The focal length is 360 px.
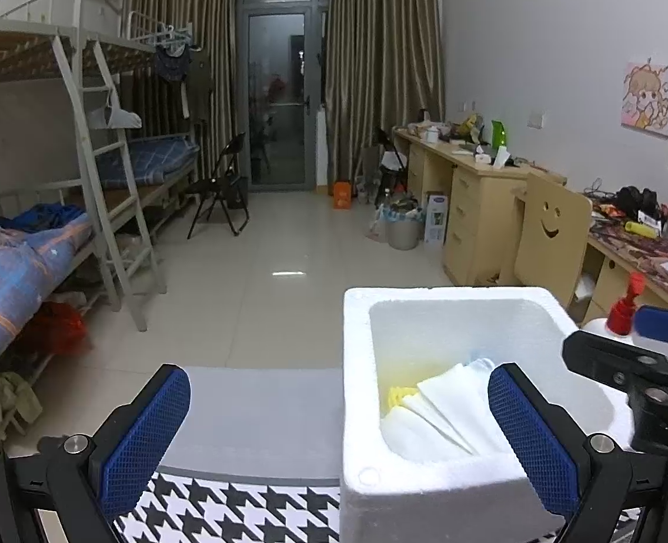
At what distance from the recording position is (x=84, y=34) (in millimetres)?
1129

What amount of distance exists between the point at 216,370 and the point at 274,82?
3571 mm

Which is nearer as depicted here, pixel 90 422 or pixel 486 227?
pixel 90 422

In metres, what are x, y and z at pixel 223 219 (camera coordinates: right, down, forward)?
(-0.959, -0.445, 3.030)

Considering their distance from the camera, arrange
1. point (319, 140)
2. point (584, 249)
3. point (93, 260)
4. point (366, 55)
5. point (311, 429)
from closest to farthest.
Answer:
1. point (311, 429)
2. point (584, 249)
3. point (93, 260)
4. point (366, 55)
5. point (319, 140)

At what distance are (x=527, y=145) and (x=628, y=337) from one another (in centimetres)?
219.2

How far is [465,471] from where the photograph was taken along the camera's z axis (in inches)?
5.41

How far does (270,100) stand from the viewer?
339.2cm

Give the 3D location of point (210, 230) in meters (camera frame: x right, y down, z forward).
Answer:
(-1.001, -0.329, 2.814)

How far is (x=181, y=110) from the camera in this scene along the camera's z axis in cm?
311.5

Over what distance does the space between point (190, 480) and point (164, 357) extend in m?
1.373

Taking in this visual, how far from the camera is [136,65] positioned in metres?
2.495

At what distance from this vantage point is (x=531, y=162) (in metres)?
1.967

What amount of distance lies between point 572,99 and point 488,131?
1025mm

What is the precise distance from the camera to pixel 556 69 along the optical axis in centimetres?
153.4

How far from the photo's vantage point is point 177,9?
2650 mm

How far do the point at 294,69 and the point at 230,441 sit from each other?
368.7cm

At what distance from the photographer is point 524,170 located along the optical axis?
1.689m

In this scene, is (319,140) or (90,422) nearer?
(90,422)

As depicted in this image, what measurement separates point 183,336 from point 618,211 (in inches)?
77.02

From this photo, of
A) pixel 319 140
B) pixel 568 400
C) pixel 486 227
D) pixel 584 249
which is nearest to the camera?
pixel 568 400

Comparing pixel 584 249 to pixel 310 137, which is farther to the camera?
pixel 310 137

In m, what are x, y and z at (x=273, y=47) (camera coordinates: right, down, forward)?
(-0.620, -2.259, 3.138)
